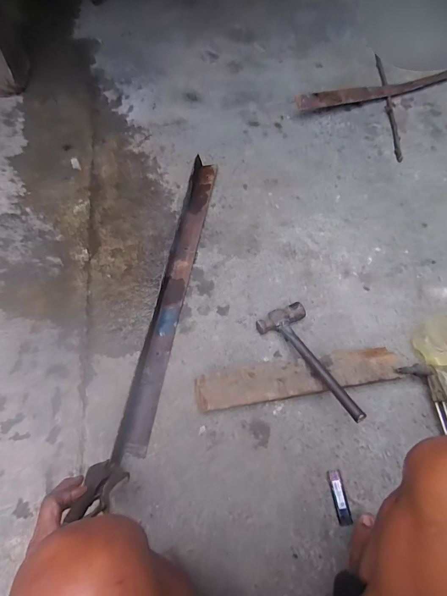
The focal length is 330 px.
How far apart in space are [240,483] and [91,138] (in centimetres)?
94.4

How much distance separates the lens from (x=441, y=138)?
3.180ft

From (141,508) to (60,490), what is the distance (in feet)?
0.651

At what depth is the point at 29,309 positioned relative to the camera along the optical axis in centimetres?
71.0

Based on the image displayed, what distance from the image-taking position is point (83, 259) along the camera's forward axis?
2.534 ft

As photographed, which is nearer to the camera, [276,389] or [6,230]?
[276,389]

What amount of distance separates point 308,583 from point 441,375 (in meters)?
0.457

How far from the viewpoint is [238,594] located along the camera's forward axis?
1.726ft

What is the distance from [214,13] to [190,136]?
68.6 cm

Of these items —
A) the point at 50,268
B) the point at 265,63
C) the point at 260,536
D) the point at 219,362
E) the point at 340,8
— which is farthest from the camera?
the point at 340,8

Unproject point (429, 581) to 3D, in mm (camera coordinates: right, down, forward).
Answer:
(160, 219, 257)

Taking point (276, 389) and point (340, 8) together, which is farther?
point (340, 8)

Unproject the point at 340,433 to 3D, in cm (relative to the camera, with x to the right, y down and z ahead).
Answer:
(22.2, 25.6, 63.0)

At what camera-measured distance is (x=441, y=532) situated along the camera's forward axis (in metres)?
0.254

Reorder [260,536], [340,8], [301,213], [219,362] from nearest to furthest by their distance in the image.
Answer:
[260,536] < [219,362] < [301,213] < [340,8]

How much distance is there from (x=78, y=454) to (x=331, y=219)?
75.8cm

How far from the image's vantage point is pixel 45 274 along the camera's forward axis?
0.750 meters

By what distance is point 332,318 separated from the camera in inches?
28.89

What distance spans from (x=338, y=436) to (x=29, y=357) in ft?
2.049

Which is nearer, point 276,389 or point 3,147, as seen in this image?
point 276,389

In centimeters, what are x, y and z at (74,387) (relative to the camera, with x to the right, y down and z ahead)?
(-28.9, 17.4, 64.7)

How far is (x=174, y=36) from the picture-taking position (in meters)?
1.149

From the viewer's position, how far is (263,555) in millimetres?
545
